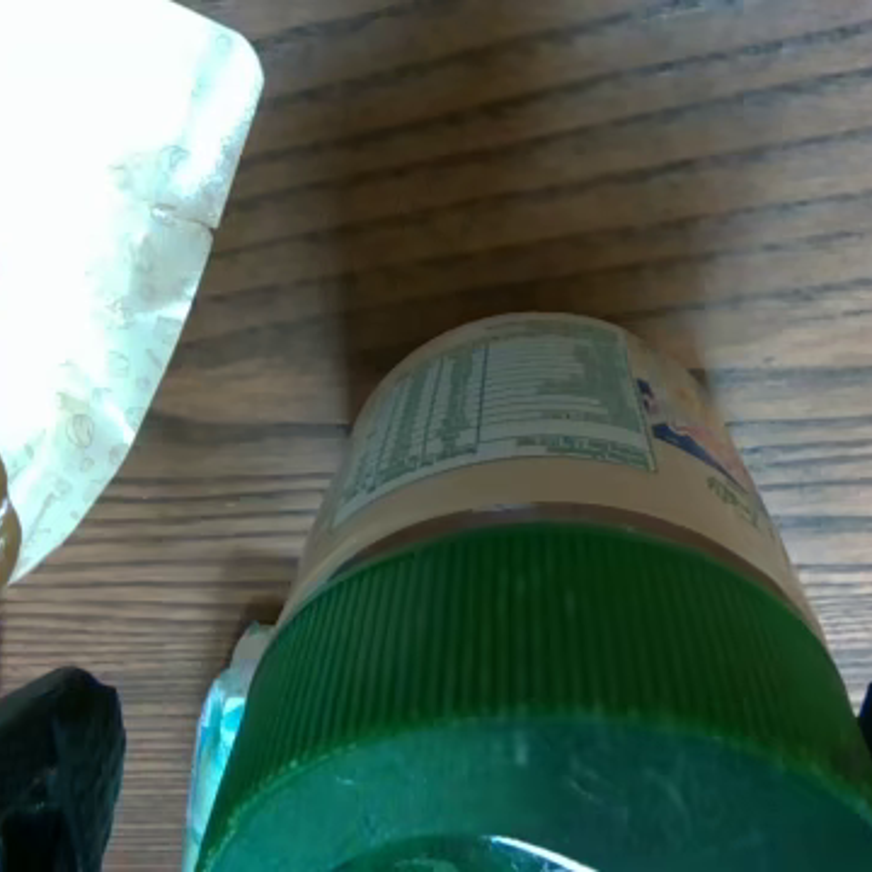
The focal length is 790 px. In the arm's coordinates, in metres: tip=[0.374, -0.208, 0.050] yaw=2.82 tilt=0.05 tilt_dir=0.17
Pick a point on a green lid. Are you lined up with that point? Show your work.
Green lid: pixel (546, 686)
Going straight down, the gripper lands at: (483, 480)
Gap right in the picture ≈ 0.008 m
Gap up in the picture ≈ 0.028 m, after correcting for the viewing angle (in raw pixels, the point is below the landing spot)
Picture right, in the arm's axes = (cos(yaw), sin(yaw)) = (cos(2.82), sin(2.82)) = (-0.949, 0.316)
Picture up, in the arm's axes = (-sin(yaw), cos(yaw)) = (-0.316, -0.949)
Move = gap right × picture right + gap up × picture up = 0.008 × (-0.949, 0.316) + 0.028 × (-0.316, -0.949) = (-0.016, -0.024) m
New position = tip + move = (0.374, -0.208) + (-0.016, -0.024) = (0.358, -0.232) m
Distance to move = √((-0.016)² + (-0.024)²) = 0.029 m
Lined up (within 0.02 m)? 0.029 ≥ 0.02, so no
